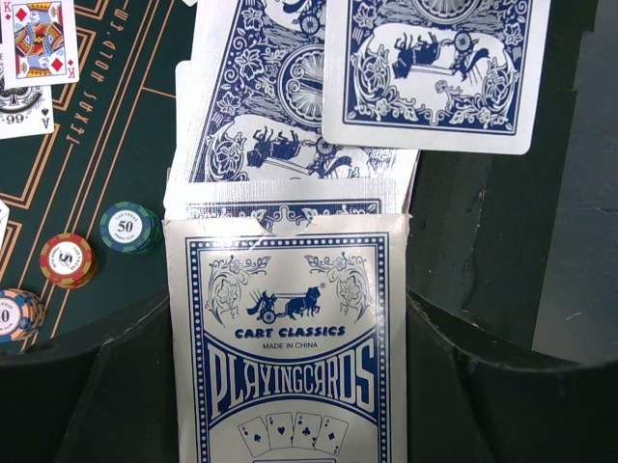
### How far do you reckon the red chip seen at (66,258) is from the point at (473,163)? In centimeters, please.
35.9

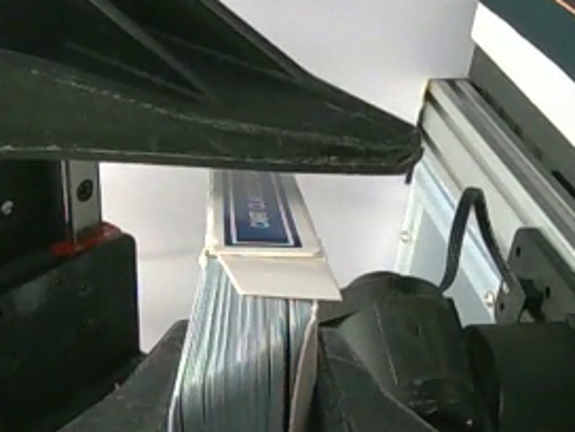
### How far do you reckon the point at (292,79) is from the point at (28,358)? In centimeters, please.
9.8

